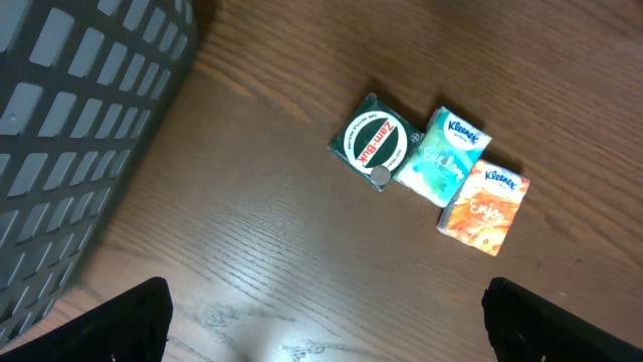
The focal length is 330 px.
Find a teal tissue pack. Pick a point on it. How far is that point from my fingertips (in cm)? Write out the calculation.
Where the fingertips would meet: pixel (320, 297), depth: about 9.5 cm
Teal tissue pack: pixel (434, 172), depth: about 28.0 cm
Ahead = object depth - fingertip depth = 28.0 - 9.5 = 18.5 cm
Right of the fingertips: about 9.6 cm
Down from the fingertips: about -4.2 cm
Distance = sqrt(ahead^2 + right^2 + down^2) = sqrt(18.5^2 + 9.6^2 + (-4.2)^2) = 21.3 cm
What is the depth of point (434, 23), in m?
0.303
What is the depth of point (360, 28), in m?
0.304
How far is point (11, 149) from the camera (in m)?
0.153
